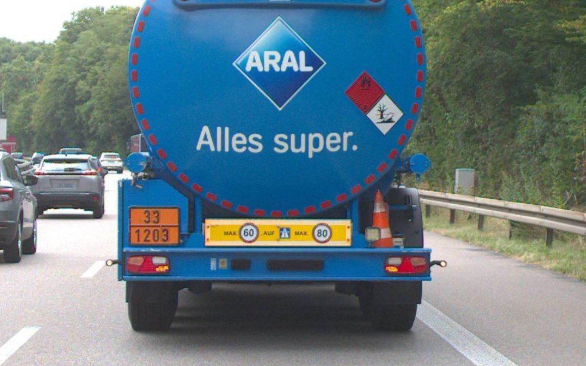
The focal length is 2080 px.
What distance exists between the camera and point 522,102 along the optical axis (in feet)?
181

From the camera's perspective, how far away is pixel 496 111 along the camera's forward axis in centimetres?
5824

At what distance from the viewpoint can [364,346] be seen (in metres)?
16.7

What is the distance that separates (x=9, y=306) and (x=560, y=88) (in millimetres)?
35705

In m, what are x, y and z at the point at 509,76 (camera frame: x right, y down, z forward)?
(5.84, -2.86, 56.16)

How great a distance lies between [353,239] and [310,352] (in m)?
1.07

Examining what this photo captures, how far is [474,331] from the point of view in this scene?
59.3 feet

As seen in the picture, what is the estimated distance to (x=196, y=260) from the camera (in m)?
15.4

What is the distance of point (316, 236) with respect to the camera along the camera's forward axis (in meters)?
15.5

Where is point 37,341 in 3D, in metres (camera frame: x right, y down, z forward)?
(-2.08, 1.28, 16.89)

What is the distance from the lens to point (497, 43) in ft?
184

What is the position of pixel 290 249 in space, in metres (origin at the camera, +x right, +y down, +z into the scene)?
(-0.02, 0.50, 15.51)

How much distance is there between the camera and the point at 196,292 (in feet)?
56.9

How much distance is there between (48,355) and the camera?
52.0 ft

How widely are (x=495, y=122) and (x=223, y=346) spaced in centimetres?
4139

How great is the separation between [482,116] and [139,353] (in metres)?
44.4
